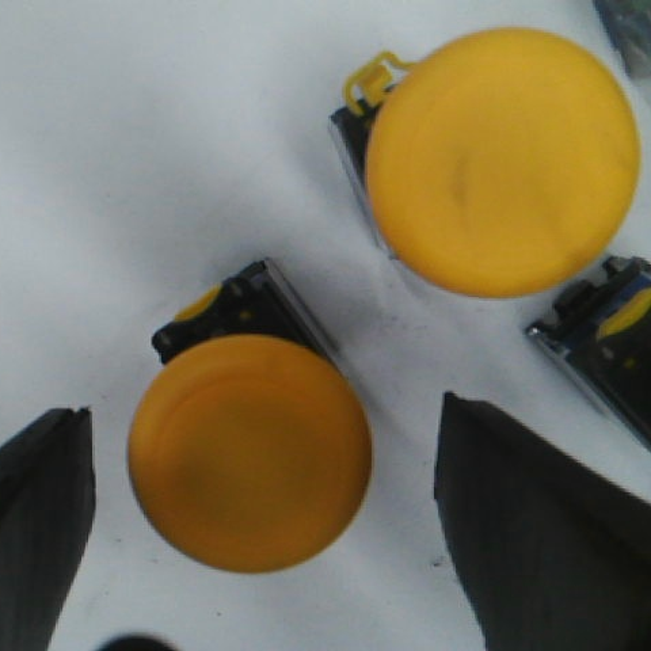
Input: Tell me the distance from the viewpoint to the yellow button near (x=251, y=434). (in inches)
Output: Approximately 4.0 inches
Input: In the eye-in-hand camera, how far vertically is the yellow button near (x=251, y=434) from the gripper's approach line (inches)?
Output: Up: 0.6 inches
